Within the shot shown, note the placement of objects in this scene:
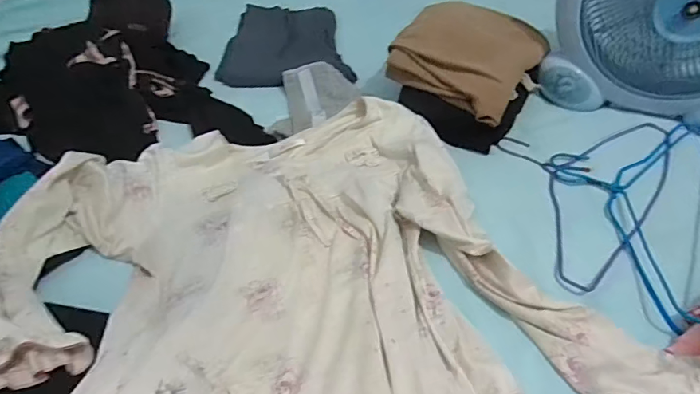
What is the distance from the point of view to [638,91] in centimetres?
73.7

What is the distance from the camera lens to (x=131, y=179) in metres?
0.646

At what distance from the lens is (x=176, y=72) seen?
895 millimetres

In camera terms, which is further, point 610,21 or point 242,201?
point 610,21

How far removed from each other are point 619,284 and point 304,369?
1.195ft

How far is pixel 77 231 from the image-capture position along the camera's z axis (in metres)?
0.582

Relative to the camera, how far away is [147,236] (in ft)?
1.956

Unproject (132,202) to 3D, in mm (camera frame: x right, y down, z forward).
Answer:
(-285, 7, 624)

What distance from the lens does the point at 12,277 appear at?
0.510 metres

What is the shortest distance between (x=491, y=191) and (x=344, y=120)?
239 mm

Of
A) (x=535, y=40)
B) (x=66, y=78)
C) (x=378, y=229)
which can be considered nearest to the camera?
(x=378, y=229)

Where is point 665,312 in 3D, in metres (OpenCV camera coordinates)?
(0.339, 0.124, 0.502)

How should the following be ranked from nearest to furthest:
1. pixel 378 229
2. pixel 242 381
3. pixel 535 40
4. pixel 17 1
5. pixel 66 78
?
pixel 242 381 < pixel 378 229 < pixel 535 40 < pixel 66 78 < pixel 17 1

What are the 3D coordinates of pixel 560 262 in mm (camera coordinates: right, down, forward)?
(244, 76, 544)

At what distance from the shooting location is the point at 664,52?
2.259ft

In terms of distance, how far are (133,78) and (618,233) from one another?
77.1 cm

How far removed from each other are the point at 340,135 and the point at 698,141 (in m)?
0.545

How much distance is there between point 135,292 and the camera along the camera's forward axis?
20.36 inches

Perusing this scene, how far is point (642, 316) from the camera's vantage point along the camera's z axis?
50.1cm

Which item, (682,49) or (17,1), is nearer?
(682,49)

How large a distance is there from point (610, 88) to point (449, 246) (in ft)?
1.413

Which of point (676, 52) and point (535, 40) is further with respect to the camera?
point (535, 40)

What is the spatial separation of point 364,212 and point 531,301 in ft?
0.720
